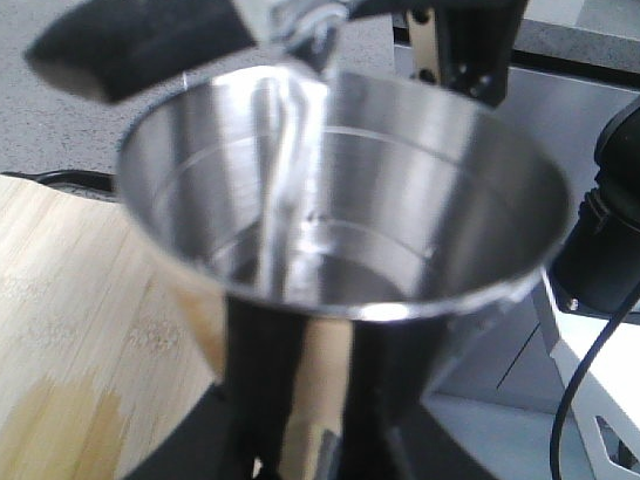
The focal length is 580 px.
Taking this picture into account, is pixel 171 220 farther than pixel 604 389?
No

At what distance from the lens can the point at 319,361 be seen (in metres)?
0.062

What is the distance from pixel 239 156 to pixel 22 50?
40.2cm

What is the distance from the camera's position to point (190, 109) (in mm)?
92

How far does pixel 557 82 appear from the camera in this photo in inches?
28.70

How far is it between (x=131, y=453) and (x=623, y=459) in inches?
17.89

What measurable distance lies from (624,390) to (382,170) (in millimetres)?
439

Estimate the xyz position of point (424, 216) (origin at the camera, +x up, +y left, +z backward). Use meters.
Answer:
(0.005, -0.021, -0.115)

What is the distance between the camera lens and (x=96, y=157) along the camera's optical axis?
1.146 ft

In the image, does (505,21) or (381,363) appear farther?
(505,21)

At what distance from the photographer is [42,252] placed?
0.866 ft

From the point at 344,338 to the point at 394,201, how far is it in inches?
2.46

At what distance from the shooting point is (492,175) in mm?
101

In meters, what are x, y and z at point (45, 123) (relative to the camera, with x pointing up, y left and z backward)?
(0.074, 0.175, -0.365)

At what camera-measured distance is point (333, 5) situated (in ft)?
0.258

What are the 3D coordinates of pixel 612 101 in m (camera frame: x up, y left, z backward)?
(0.176, -0.370, -0.740)

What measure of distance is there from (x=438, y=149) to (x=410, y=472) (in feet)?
0.195

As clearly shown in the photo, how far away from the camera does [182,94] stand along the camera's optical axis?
3.55 inches

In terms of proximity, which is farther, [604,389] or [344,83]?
[604,389]

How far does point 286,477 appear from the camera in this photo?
0.074 meters

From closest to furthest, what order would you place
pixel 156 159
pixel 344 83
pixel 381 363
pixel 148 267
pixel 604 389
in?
1. pixel 381 363
2. pixel 156 159
3. pixel 344 83
4. pixel 148 267
5. pixel 604 389

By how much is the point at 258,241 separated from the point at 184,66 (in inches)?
2.02

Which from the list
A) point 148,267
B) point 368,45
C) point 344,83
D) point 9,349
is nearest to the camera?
point 344,83
